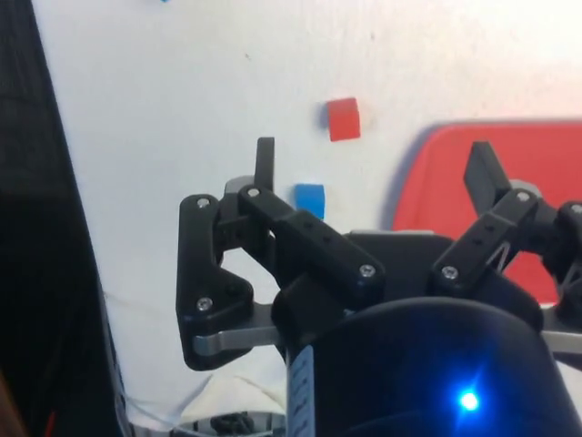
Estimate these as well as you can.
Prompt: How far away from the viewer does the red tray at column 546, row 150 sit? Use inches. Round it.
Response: That's 23 in.

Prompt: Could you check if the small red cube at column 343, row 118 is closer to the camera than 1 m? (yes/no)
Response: yes

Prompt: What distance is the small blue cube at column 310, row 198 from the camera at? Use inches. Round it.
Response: About 23 in.

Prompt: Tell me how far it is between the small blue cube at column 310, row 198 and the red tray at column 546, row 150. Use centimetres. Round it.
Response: I get 25 cm.

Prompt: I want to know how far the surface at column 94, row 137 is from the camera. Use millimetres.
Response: 558 mm, roughly.

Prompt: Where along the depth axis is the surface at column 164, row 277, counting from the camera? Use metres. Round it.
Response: Estimated at 0.68 m.

